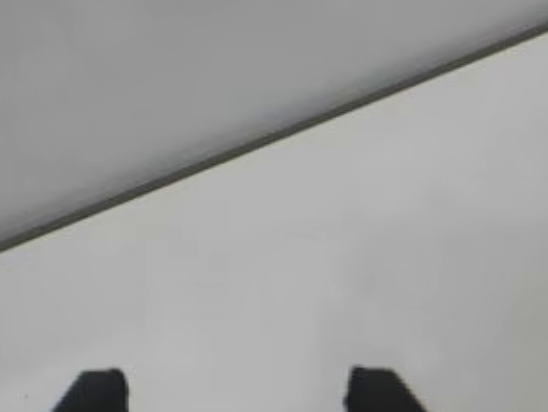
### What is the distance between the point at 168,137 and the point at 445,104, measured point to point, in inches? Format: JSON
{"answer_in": 4}

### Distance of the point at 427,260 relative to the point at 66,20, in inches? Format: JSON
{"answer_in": 5}

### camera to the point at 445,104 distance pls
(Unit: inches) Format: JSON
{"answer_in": 14}

